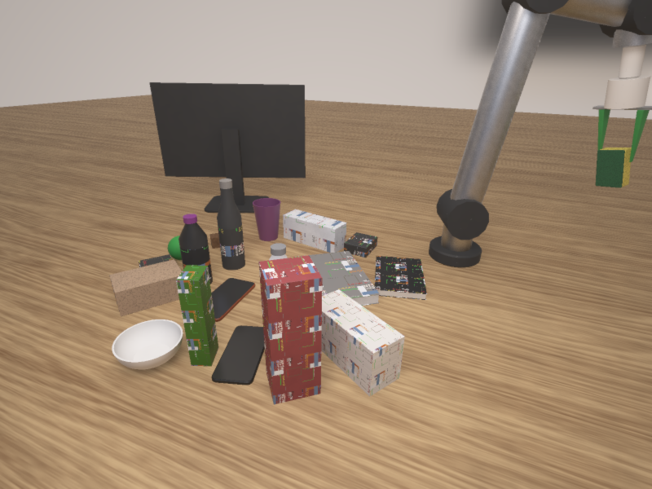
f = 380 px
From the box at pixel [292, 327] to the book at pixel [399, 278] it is 44.8 cm.
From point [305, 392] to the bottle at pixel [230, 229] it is 47.4 cm.
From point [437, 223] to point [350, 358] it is 78.6 cm.
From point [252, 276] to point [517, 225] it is 91.4 cm.
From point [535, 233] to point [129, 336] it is 118.9 cm.
